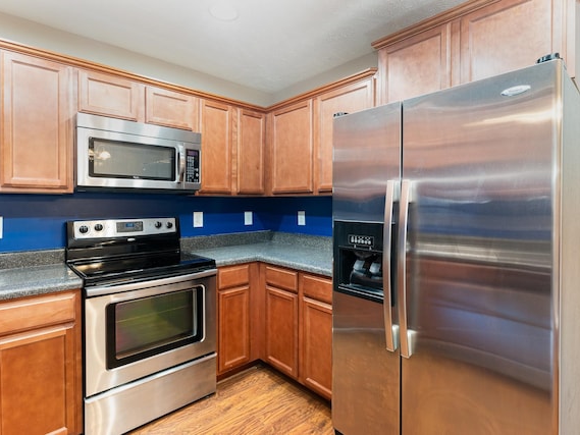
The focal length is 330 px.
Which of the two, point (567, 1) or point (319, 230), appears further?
point (319, 230)

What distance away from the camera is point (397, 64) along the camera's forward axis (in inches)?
77.4

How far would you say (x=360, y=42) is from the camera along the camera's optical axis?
7.68 ft

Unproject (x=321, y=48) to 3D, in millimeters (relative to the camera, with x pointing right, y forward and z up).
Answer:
(237, 2440, 1269)

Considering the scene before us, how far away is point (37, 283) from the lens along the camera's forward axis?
1677 mm

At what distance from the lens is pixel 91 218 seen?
2349 mm

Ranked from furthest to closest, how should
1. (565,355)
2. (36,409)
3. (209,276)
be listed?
1. (209,276)
2. (36,409)
3. (565,355)

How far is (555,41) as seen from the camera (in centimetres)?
141

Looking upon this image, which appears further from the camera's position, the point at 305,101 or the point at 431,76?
the point at 305,101

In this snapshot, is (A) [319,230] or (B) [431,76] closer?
(B) [431,76]

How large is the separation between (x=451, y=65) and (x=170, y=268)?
200 centimetres

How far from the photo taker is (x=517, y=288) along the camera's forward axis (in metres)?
1.15

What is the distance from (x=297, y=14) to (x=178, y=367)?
2346 mm

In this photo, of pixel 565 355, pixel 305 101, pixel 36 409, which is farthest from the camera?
pixel 305 101

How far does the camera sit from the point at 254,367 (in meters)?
2.67

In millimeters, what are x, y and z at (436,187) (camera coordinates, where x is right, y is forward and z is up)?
(611, 1354, 123)

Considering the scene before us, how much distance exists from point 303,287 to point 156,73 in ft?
6.79

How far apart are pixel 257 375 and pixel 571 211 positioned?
88.5 inches

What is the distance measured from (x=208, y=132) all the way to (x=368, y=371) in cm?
206

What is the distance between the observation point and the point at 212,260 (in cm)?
229

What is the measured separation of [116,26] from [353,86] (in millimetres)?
1643

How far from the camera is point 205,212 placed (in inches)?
118

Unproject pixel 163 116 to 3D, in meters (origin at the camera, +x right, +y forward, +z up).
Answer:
(-0.93, 2.39, 0.74)
